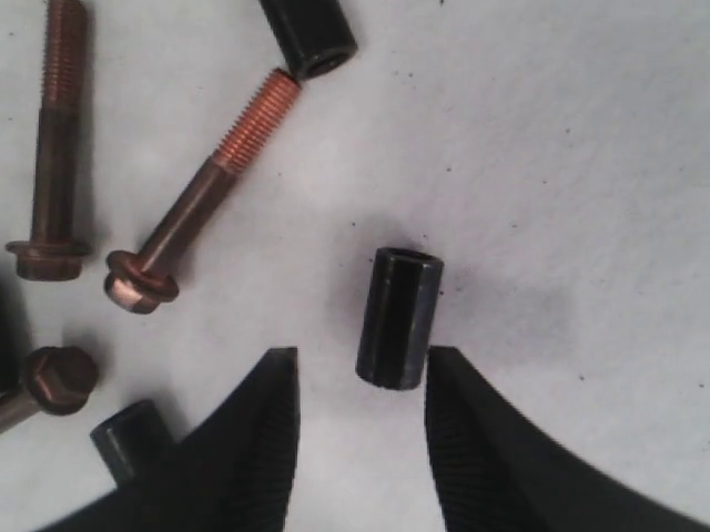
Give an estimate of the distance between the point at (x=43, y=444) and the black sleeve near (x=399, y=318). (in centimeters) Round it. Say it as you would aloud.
Eleven centimetres.
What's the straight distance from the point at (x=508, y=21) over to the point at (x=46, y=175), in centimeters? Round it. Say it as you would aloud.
Twelve centimetres.
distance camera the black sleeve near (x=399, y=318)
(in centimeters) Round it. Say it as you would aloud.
Thirteen centimetres.
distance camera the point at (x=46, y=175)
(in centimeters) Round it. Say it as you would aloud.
Fourteen centimetres.
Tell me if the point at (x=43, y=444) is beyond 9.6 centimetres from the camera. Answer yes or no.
Yes.
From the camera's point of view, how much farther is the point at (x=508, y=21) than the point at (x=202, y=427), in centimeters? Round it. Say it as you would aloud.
Five centimetres.
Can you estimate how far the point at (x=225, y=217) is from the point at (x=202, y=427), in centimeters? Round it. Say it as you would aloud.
Seven centimetres.
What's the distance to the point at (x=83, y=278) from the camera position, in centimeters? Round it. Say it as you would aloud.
Fifteen centimetres.
